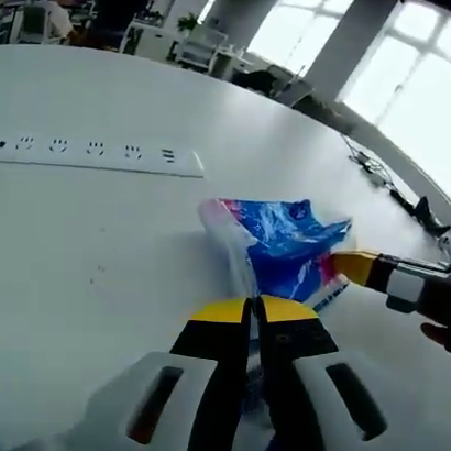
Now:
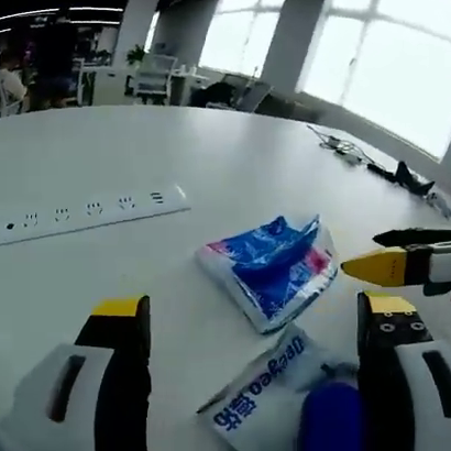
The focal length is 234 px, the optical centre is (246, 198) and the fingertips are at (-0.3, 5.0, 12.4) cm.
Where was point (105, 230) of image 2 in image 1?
[102, 173]
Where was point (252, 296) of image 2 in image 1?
[252, 287]
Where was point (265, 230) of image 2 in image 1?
[286, 208]
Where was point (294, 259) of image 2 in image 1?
[309, 256]
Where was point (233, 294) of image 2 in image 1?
[235, 280]
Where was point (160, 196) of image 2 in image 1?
[171, 155]
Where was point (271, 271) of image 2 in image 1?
[280, 264]
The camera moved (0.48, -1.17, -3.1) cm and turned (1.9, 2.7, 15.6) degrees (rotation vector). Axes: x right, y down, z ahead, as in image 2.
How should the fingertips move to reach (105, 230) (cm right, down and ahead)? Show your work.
Match in image 1: (102, 173)
Lens distortion: large, but it has little effect on this depth
Corrected for the turn = (102, 173) rotated by (-1.9, -2.7, -15.6) degrees = (86, 222)
Disparity in x = 86 - 105 = -19 px
Pixels from centre = 86 - 246 = -160 px
Depth = (focal length × move right - pixels from centre × move ahead) / disparity = (234 × 0.48 - (-160) × (-3.1)) / (-19) = (112.32 - 496) / (-19) = -383.68 / (-19) = 20.2 cm
Right of the camera ≈ -14.2 cm
Down from the camera ≈ 3.2 cm
From the fingertips = (right, down, depth) - fingertips = (-14.2, 3.2, 20.2) - (-0.3, 5.0, 12.4) = (-13.9, -1.8, 7.8) cm
Between the fingers? no
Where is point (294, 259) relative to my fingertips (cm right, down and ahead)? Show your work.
Match in image 1: (309, 256)
Lens distortion: too large to triangulate
Depth ≈ 22.8 cm
Right of the camera ≈ 4.9 cm
Down from the camera ≈ 6.1 cm
From the fingertips = (right, down, depth) - fingertips = (4.9, 6.1, 22.8) - (-0.3, 5.0, 12.4) = (5.2, 1.1, 10.4) cm
Between the fingers? no
